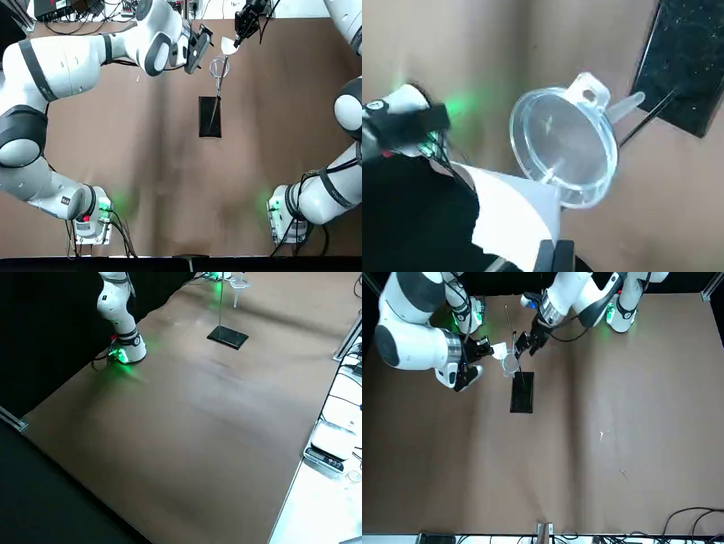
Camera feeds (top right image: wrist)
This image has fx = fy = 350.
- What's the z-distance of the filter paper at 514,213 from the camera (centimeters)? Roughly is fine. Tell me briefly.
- In camera coordinates, the filter paper at 514,213 has a depth of 18 centimeters.
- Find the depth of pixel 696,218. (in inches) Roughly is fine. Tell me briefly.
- Seen from the camera, pixel 696,218 lies at a depth of 23 inches.
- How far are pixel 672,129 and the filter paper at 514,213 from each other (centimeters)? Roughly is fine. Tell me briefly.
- The direct distance between pixel 672,129 and the filter paper at 514,213 works out to 43 centimeters.
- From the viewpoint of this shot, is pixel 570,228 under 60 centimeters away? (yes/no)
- no
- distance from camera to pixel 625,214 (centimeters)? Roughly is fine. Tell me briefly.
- In this image, the depth of pixel 625,214 is roughly 69 centimeters.
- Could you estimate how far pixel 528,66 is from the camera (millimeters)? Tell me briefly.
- In camera coordinates, pixel 528,66 has a depth of 681 millimeters.
